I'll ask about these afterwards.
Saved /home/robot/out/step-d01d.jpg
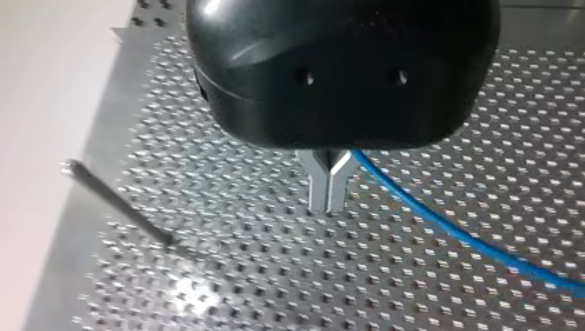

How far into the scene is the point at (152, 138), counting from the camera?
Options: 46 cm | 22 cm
46 cm
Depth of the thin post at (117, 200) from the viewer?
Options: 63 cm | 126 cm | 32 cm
32 cm
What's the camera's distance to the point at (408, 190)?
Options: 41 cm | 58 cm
41 cm
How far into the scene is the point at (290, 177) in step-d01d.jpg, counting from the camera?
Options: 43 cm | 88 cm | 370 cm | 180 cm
43 cm
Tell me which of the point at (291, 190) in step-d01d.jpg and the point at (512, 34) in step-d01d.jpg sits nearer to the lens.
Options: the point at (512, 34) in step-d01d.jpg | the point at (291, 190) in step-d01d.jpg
the point at (291, 190) in step-d01d.jpg
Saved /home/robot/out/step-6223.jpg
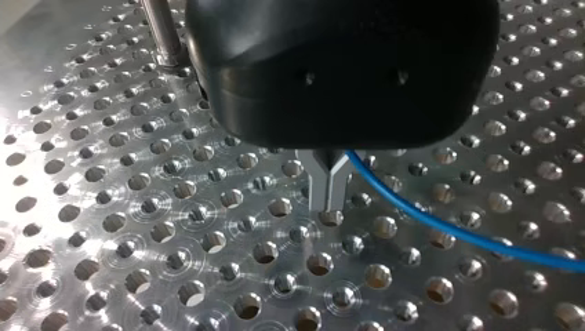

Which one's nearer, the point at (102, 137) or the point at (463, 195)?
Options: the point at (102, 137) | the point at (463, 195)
the point at (463, 195)
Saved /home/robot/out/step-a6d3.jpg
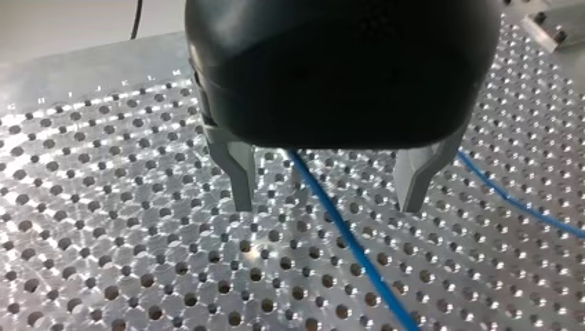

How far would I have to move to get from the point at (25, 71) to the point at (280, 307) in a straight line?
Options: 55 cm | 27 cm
27 cm
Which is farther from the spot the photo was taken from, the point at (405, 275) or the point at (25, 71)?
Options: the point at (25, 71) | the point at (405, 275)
the point at (25, 71)
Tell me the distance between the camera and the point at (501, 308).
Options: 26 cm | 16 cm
26 cm
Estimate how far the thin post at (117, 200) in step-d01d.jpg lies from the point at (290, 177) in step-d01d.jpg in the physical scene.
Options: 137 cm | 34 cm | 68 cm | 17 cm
17 cm
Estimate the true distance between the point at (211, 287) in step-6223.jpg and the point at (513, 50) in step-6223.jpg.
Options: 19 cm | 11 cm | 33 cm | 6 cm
19 cm
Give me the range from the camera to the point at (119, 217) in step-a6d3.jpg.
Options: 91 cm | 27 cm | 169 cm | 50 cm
27 cm
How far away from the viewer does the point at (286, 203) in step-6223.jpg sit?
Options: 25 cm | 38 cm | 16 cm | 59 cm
16 cm
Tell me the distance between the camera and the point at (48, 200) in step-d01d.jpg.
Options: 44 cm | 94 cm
44 cm
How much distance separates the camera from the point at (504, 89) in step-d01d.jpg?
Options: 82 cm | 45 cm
45 cm
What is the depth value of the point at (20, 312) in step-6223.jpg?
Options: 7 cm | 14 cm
14 cm
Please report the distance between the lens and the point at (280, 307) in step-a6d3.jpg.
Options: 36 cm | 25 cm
25 cm
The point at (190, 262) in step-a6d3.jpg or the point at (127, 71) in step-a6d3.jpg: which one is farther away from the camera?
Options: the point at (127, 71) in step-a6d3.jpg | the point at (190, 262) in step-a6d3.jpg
the point at (127, 71) in step-a6d3.jpg
